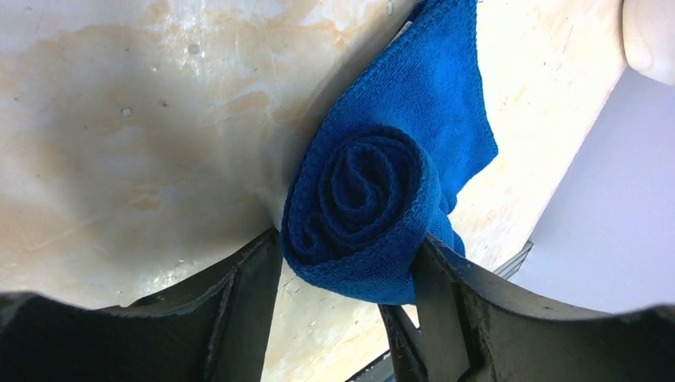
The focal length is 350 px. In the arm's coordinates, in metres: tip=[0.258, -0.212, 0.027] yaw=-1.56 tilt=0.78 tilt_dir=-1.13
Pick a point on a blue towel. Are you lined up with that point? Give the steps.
Blue towel: pixel (362, 199)
Going straight down, the gripper lands at: (343, 235)
Error right in the image ≈ 0.004 m
Error up in the image ≈ 0.021 m
Image right, in the arm's axes = (cos(yaw), sin(yaw)) = (cos(-1.56), sin(-1.56)) = (0.011, -1.000)
Image up, in the arm's axes = (-sin(yaw), cos(yaw)) = (1.000, 0.011)
Move = error right × image right + error up × image up = 0.004 × (0.011, -1.000) + 0.021 × (1.000, 0.011) = (0.021, -0.004) m
Target = tip + move = (0.258, -0.212) + (0.021, -0.004) = (0.279, -0.216) m
Distance to move = √(0.021² + (-0.004)²) = 0.021 m
Lined up (within 0.02 m)? 0.021 ≥ 0.02, so no
